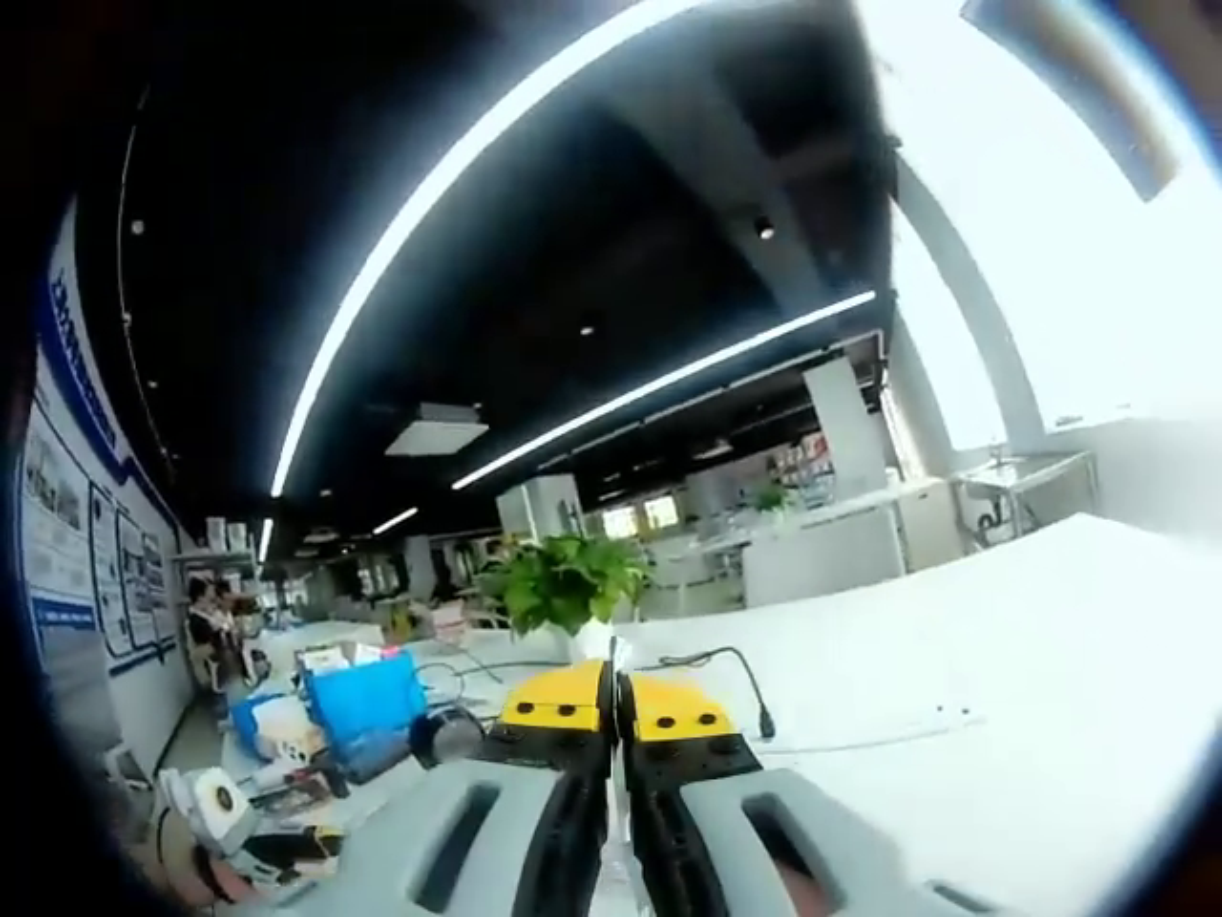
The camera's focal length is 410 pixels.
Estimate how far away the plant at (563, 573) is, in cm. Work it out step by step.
Real size ≈ 19.7 cm
Endpoints: (563, 535), (563, 627)
Size in the image = 627 - 535 = 92 px
Depth = focal length × real size / size in the image = 410 × 19.7 / 92 = 87.8 cm
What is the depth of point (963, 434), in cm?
249.3
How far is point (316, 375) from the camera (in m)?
2.147
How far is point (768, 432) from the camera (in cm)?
561.4
